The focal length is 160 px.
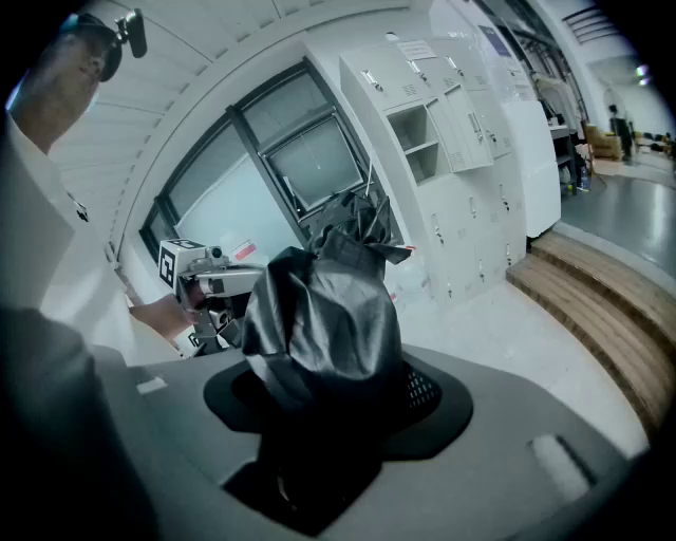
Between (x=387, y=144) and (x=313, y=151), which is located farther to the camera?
(x=313, y=151)

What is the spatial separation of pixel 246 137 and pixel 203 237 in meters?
1.329

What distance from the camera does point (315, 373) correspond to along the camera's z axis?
0.225 feet

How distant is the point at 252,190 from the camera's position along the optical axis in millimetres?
1469

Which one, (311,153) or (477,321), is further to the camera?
(311,153)

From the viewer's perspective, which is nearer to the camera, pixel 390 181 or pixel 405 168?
pixel 405 168

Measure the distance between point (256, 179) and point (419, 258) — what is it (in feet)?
5.651

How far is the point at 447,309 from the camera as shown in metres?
1.082

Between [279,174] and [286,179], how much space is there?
9.1 centimetres

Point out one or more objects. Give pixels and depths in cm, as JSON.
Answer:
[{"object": "umbrella", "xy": [327, 317], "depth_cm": 7.8}]

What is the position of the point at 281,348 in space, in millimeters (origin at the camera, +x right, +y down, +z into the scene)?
(-27, 39, 69)

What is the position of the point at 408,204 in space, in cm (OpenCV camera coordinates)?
(45.7, -40.9, 96.2)

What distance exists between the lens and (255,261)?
1.209 meters

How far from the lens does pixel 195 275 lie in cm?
17.4

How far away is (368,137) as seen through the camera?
996 millimetres

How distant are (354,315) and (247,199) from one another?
6.179 feet

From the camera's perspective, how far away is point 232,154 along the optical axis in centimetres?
133.7

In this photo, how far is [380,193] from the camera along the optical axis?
140.2 centimetres
